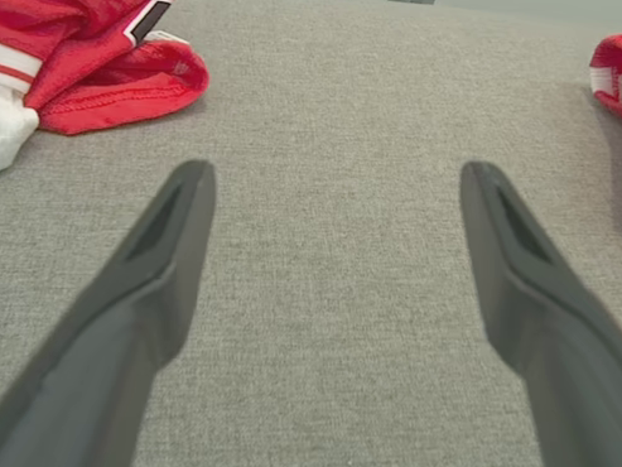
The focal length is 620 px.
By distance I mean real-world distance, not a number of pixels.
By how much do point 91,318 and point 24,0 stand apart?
23.5 centimetres

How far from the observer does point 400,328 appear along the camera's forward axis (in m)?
0.234

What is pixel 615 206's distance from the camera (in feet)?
0.976

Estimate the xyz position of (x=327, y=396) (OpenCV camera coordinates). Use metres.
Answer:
(0.005, 0.053, 0.214)

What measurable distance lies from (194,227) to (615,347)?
2.31 inches

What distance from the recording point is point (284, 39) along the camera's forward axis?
38.3 centimetres

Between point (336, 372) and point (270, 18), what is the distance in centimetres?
27.3

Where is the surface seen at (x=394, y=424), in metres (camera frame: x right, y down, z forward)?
(0.027, 0.061, 0.211)

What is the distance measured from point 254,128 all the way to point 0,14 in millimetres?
123

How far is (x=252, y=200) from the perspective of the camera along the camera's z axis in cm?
26.8

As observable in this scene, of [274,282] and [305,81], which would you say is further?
[305,81]

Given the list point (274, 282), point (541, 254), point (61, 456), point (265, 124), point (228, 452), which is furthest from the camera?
point (265, 124)

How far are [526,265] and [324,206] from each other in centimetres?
19.1

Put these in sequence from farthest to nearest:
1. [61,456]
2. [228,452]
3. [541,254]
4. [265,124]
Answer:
[265,124] → [228,452] → [541,254] → [61,456]

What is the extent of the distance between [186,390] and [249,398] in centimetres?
2.0

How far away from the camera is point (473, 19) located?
46.8 cm

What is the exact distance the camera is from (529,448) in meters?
0.212

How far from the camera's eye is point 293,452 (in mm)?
202

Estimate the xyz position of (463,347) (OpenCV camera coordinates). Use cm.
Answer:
(5.6, 4.1, 23.3)

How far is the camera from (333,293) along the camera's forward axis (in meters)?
0.241

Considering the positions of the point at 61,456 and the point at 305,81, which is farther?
the point at 305,81

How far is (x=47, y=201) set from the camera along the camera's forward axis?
25.4 cm
